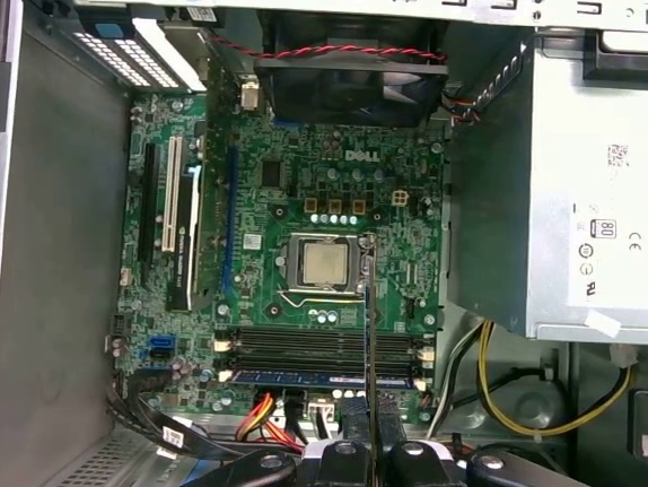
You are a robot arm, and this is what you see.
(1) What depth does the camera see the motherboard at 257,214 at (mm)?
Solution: about 343 millimeters
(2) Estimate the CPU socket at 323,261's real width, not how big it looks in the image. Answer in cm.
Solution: about 5.4 centimeters
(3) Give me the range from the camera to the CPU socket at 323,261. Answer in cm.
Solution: about 33.6 centimeters
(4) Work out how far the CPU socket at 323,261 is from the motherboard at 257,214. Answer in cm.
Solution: about 6.2 centimeters
